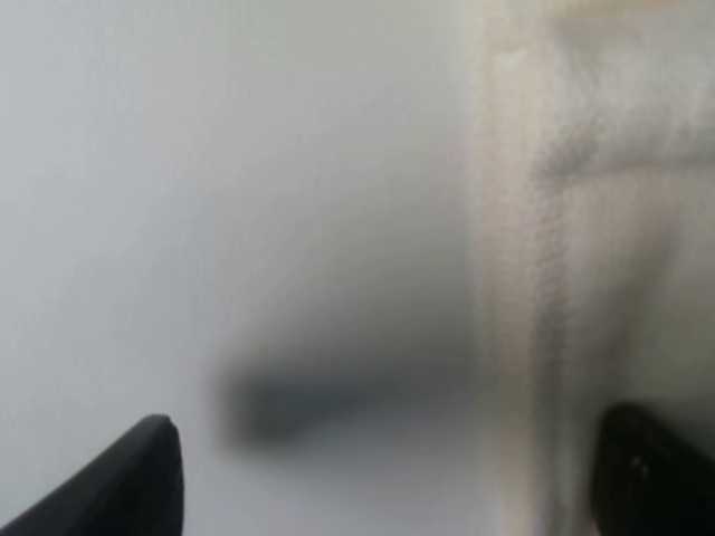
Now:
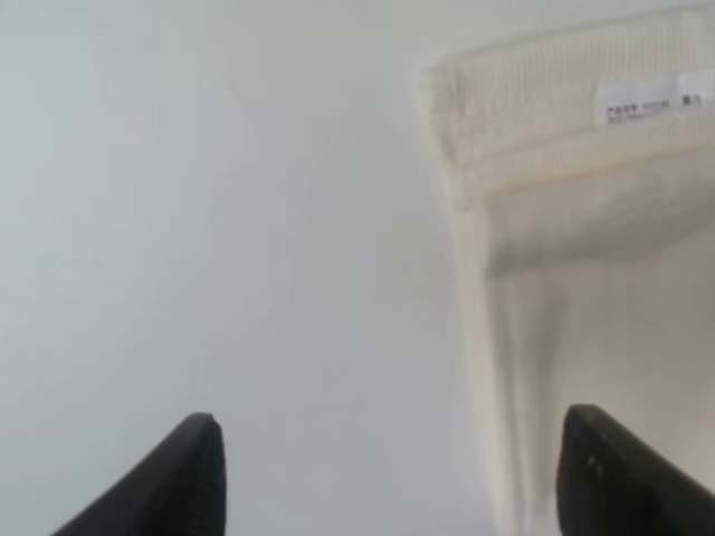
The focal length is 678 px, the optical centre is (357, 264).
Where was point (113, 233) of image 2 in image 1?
out of view
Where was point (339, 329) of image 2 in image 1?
[273, 285]
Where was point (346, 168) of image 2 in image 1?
out of view
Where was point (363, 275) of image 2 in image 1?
[308, 191]
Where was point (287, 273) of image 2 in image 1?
[177, 189]
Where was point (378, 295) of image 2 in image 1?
[335, 227]
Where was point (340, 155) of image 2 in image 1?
out of view
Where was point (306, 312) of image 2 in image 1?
[216, 256]
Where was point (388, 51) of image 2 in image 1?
out of view
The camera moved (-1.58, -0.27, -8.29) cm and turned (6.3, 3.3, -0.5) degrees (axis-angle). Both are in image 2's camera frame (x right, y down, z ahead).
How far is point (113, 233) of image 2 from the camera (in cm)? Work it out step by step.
In image 1: out of view, so can't triangulate
Depth by eye ≈ 19.3 cm
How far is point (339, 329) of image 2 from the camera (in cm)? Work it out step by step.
In image 1: (273, 285)
Lens distortion: small
With the camera's turn undone = (273, 285) rotated by (-6.3, -3.3, 0.5) degrees = (231, 360)
Parallax in x = 231 − 339 = -108 px
Pixels from centre = 231 − 357 = -126 px
Depth = (focal length × move right − pixels from centre × move ahead) / parallax = (678 × (-1.58) − (-126) × (-8.29)) / (-108) = (-1071.24 − 1044.54) / (-108) = -2115.78 / (-108) = 19.6 cm
